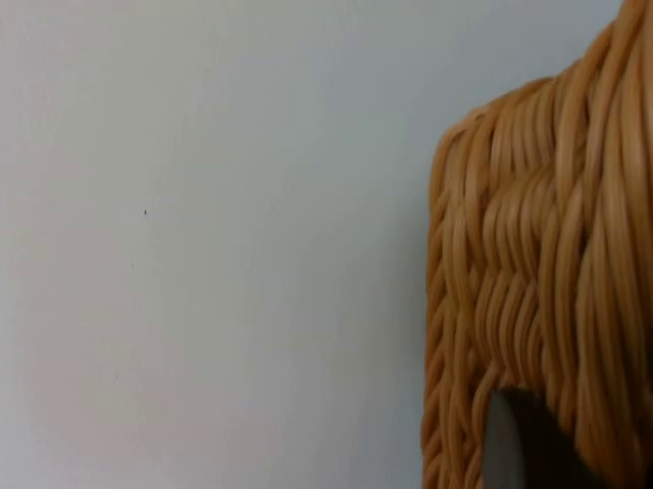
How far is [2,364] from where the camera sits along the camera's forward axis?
17.6 cm

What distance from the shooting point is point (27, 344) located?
0.18 m

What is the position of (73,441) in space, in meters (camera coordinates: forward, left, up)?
(0.187, 0.076, -0.055)

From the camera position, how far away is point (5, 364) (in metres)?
0.18

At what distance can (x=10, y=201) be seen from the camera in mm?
173

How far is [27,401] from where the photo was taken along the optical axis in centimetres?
18.0

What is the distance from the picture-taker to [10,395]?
0.18 meters

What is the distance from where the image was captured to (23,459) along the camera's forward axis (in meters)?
0.18

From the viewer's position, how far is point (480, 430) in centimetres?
12.6

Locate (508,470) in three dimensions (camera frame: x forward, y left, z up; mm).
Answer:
(96, -27, -33)

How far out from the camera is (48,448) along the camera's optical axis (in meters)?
0.18
